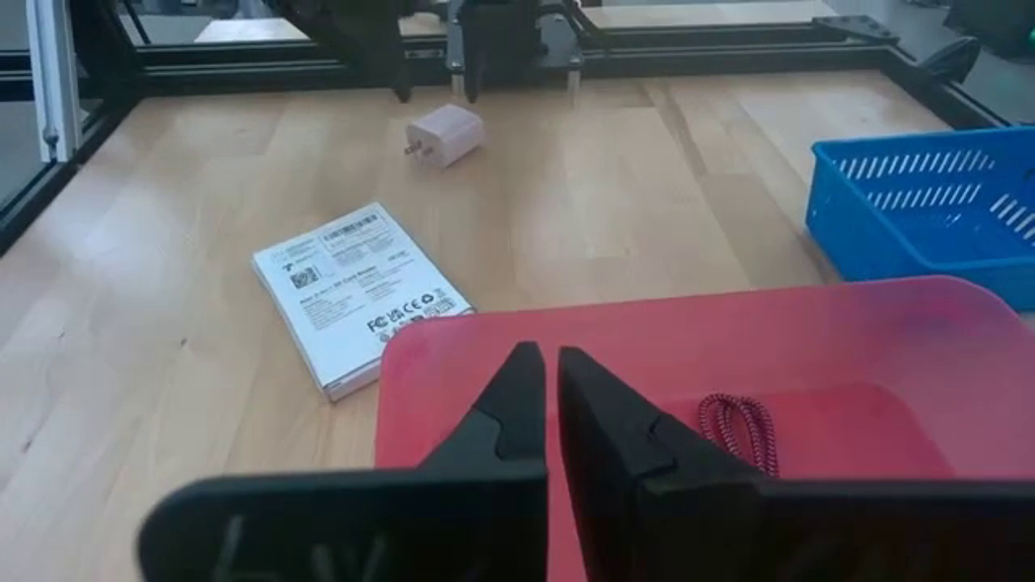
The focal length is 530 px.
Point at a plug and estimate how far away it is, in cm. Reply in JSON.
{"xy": [445, 133], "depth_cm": 39.0}
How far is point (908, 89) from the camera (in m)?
0.483
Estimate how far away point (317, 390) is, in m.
0.265
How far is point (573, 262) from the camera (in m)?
0.329
